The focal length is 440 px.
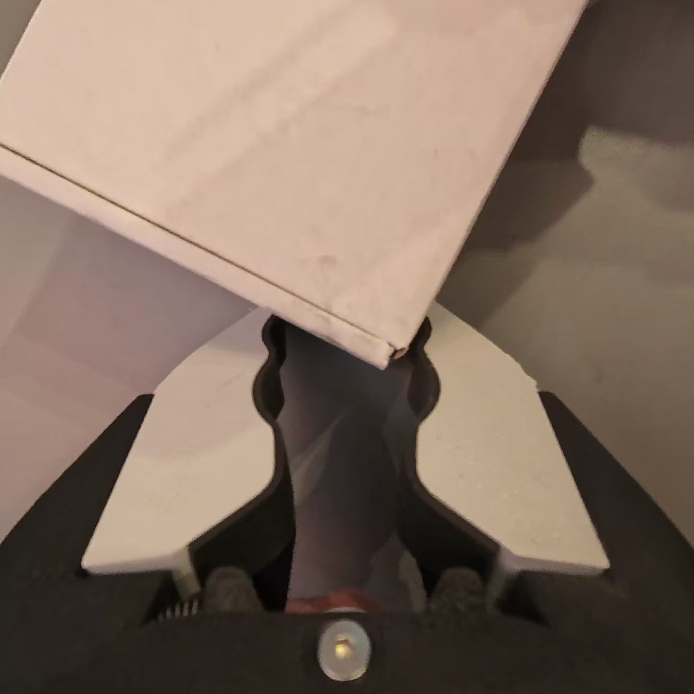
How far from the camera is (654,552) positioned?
0.205 ft

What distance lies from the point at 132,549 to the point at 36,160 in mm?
81

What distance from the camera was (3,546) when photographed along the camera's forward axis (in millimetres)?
64

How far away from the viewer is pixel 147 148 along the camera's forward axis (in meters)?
0.092

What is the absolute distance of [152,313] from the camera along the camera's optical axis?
0.151 metres

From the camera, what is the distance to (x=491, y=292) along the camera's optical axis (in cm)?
14.4

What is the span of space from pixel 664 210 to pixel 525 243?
4.5 cm

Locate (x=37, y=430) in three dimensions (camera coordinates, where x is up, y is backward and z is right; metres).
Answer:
(-0.029, -0.152, -0.105)

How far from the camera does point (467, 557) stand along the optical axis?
66 mm

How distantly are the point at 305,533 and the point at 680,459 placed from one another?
0.121 m

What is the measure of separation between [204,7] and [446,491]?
4.18 inches

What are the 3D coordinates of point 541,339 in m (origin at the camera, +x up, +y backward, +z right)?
(0.002, -0.142, 0.064)

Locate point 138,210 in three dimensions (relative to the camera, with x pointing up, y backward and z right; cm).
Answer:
(2.8, -9.2, -4.3)

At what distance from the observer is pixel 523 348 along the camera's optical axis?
143mm

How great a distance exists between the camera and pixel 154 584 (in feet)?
0.195

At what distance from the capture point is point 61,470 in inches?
5.94

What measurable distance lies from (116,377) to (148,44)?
10.1 centimetres
